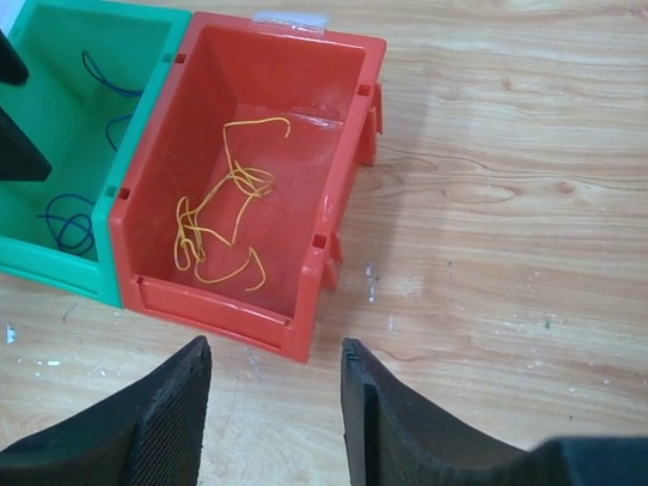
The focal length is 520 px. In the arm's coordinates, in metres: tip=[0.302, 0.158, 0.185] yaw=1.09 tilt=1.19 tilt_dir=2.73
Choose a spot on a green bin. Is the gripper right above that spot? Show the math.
Green bin: pixel (32, 224)
Where the gripper would land: (337, 404)
Offset right in the picture ≈ -0.219 m
Offset up in the picture ≈ 0.127 m
Picture right, in the arm's axes = (cos(yaw), sin(yaw)) = (cos(1.09), sin(1.09)) = (0.462, 0.887)
Picture up, in the arm's axes = (-sin(yaw), cos(yaw)) = (-0.887, 0.462)
Move = offset right × picture right + offset up × picture up = -0.219 × (0.462, 0.887) + 0.127 × (-0.887, 0.462) = (-0.214, -0.136) m
New position = tip + move = (0.302, 0.158) + (-0.214, -0.136) = (0.088, 0.022) m
Distance to move = √((-0.214)² + (-0.136)²) = 0.254 m
Lined up (within 0.02 m)? 0.254 ≥ 0.02, so no
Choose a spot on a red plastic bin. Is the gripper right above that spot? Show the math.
Red plastic bin: pixel (258, 71)
Where the gripper would land: (337, 404)
Offset right in the picture ≈ -0.041 m
Offset up in the picture ≈ 0.203 m
Picture right, in the arm's axes = (cos(yaw), sin(yaw)) = (cos(1.09), sin(1.09)) = (0.462, 0.887)
Picture up, in the arm's axes = (-sin(yaw), cos(yaw)) = (-0.887, 0.462)
Move = offset right × picture right + offset up × picture up = -0.041 × (0.462, 0.887) + 0.203 × (-0.887, 0.462) = (-0.199, 0.057) m
New position = tip + move = (0.302, 0.158) + (-0.199, 0.057) = (0.103, 0.215) m
Distance to move = √((-0.199)² + 0.057²) = 0.207 m
Lined up (within 0.02 m)? 0.207 ≥ 0.02, so no
